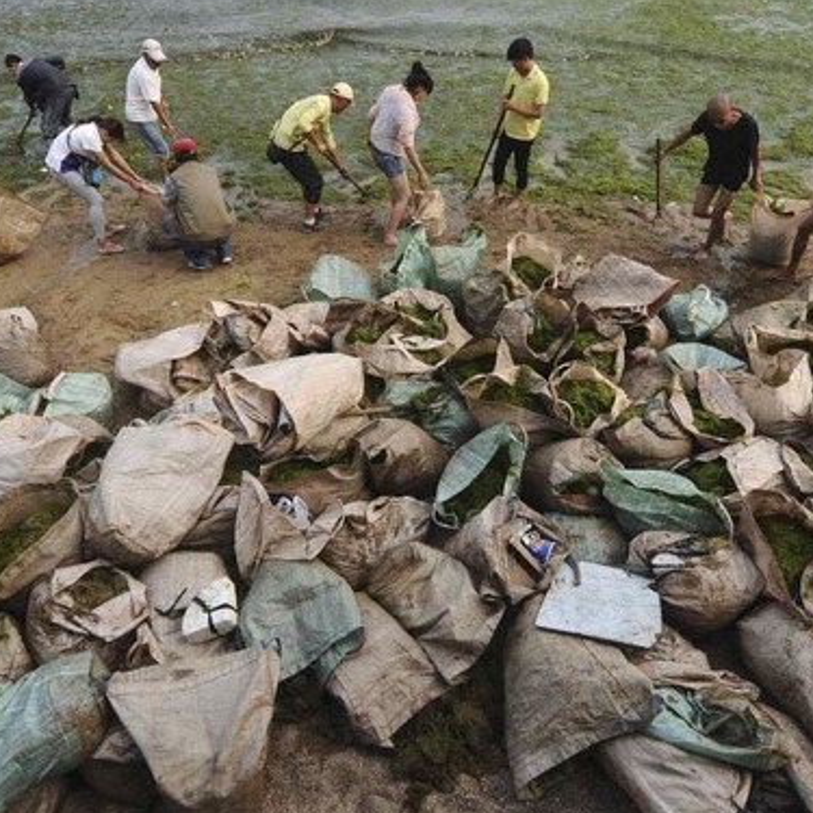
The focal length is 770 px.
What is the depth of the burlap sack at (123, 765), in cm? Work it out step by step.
Endpoints: (97, 747), (153, 803)
True size: about 26.8 cm
Size in the image = sqrt((153 - 97)^2 + (803 - 747)^2) = 79 px
Distance from the camera = focal length * true size / size in the image = 770 * 26.8 / 79 = 261.2 cm
